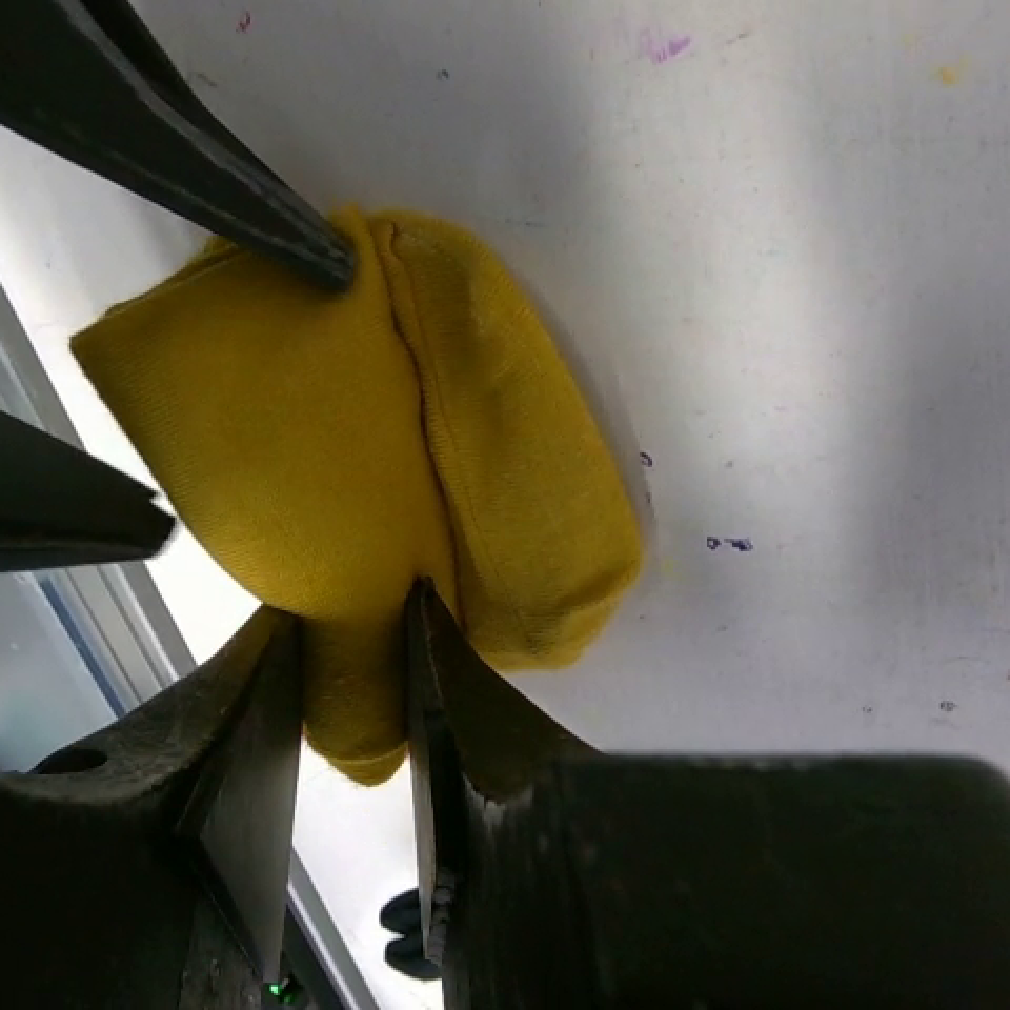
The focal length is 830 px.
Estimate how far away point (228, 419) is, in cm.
12.0
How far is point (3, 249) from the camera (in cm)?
20.5
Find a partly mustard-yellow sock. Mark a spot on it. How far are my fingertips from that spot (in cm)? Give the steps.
Where the fingertips would meet: at (357, 603), depth: about 14.9 cm
Partly mustard-yellow sock: at (386, 432), depth: about 12.5 cm
Forward = object depth - fingertip depth = 12.5 - 14.9 = -2.4 cm
Right of the fingertips: about 0.5 cm
Down from the fingertips: about -2.9 cm
Distance = sqrt(forward^2 + right^2 + down^2) = sqrt((-2.4)^2 + 0.5^2 + (-2.9)^2) = 3.8 cm
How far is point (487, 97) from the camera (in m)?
0.103
